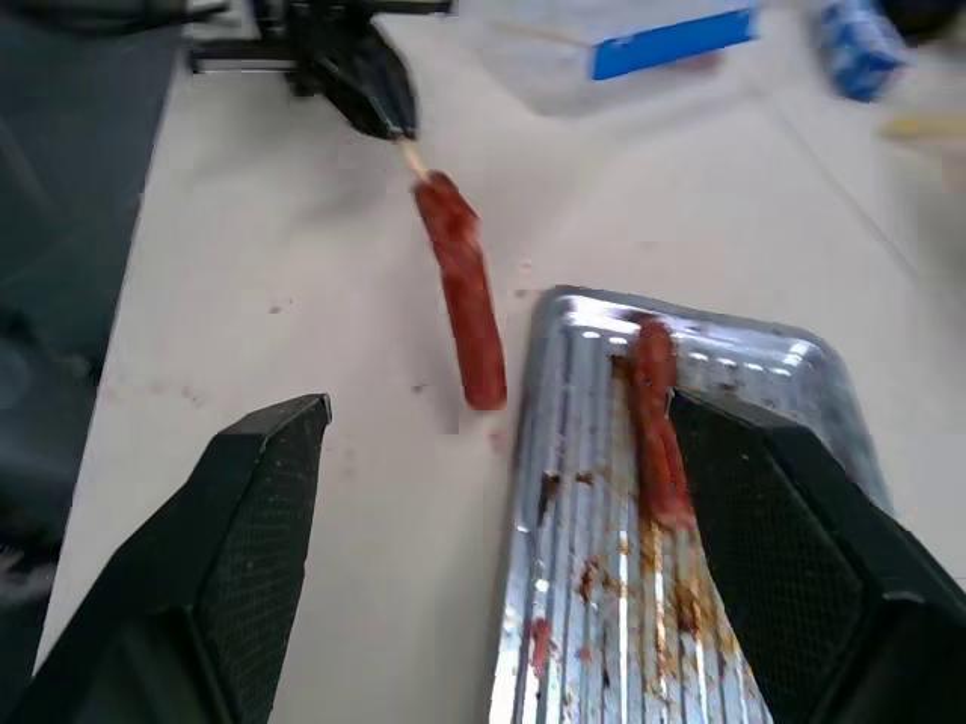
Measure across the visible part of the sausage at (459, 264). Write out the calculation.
Actual span ≈ 9.7 cm
Endpoints: (436, 170), (496, 408)
Span in pixels = √((496 - 436)² + (408 - 170)²) = 245 px
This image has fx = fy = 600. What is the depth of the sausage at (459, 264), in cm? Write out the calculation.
Distance = focal length × actual span / span in pixels = 600 × 9.7 / 245 = 23.8 cm
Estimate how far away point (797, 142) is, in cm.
41.5
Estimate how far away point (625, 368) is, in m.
0.26
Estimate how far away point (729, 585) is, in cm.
7.8
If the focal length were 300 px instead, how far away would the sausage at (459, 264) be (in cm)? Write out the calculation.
Distance = focal length × actual span / span in pixels = 300 × 9.7 / 245 = 11.9 cm
